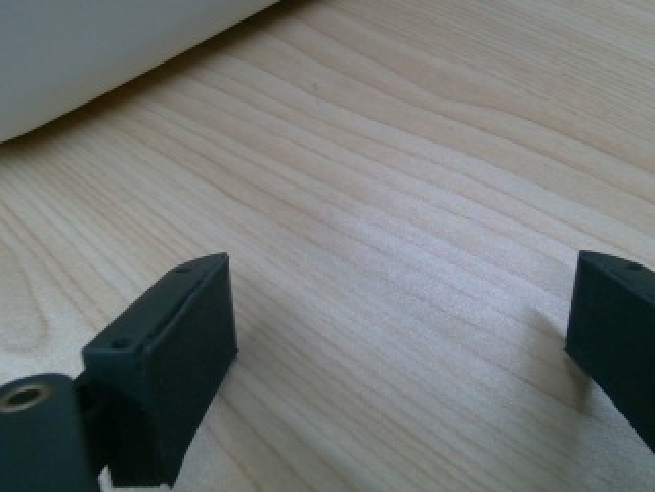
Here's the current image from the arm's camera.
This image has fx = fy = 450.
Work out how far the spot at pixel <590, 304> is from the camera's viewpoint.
about 8.0 centimeters
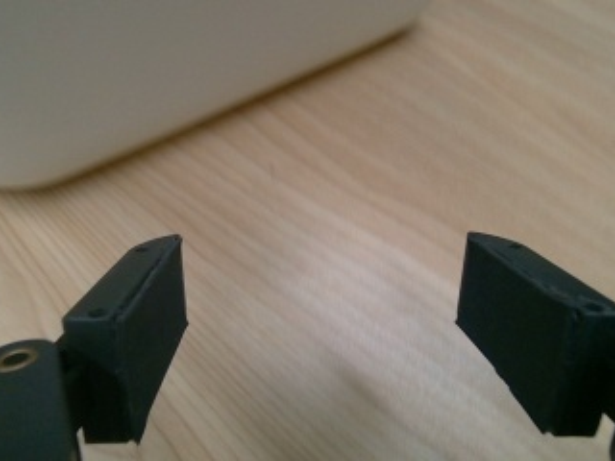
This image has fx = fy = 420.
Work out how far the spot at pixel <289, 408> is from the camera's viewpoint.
about 12.4 centimeters
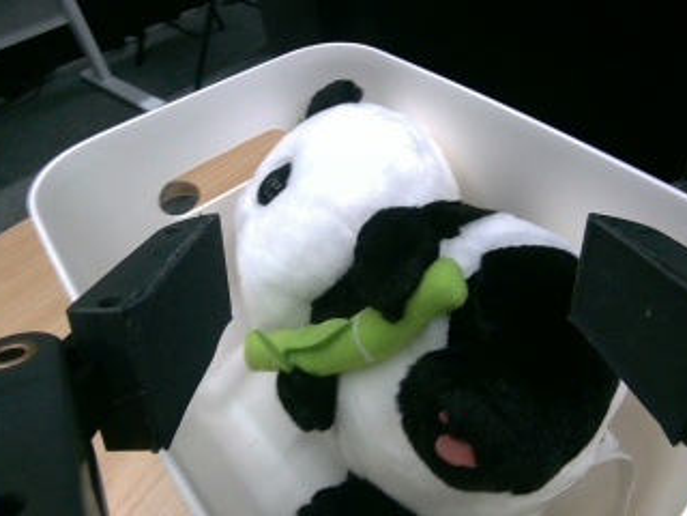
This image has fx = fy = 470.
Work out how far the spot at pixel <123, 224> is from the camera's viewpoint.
about 24.3 centimeters
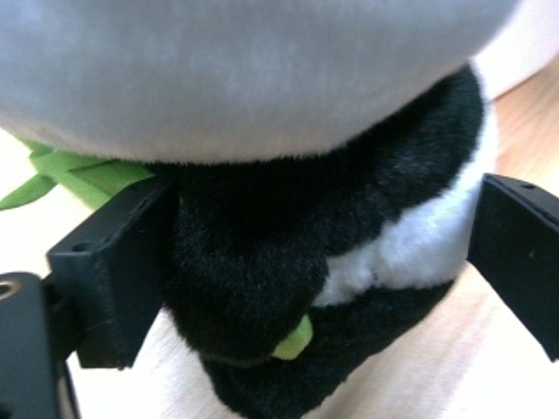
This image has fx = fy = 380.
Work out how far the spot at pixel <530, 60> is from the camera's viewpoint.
about 22.9 centimeters
